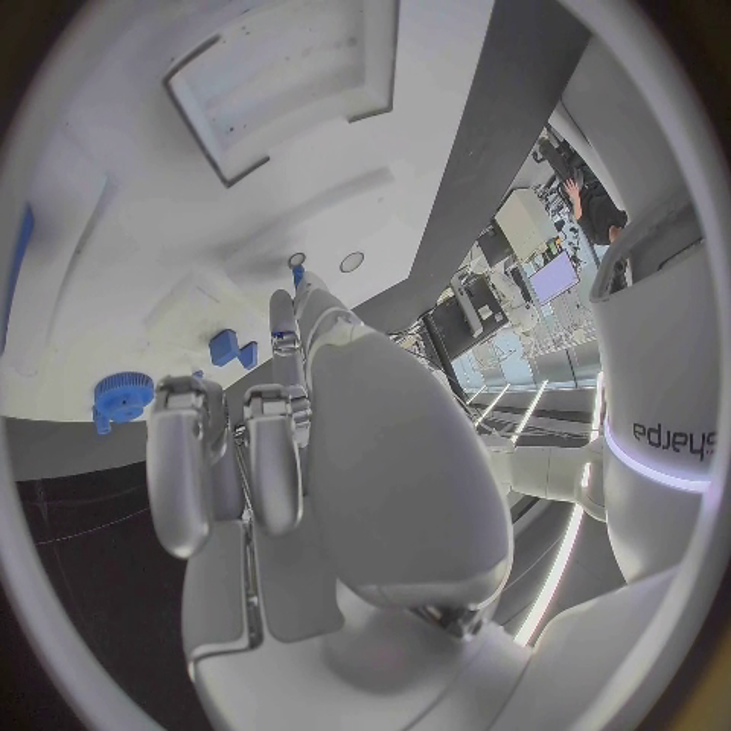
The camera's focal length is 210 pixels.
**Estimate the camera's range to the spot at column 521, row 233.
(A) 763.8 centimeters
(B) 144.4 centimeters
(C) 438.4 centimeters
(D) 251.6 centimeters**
(B) 144.4 centimeters

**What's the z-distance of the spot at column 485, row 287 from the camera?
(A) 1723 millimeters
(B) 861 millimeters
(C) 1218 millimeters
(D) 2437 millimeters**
(C) 1218 millimeters

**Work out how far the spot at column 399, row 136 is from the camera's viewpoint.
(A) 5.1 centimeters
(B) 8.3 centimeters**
(B) 8.3 centimeters

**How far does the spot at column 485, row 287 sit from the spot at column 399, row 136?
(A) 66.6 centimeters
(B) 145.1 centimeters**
(B) 145.1 centimeters

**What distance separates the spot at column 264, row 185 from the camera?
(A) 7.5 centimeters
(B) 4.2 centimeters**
(A) 7.5 centimeters

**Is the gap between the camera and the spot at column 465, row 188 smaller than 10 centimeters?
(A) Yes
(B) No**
(B) No

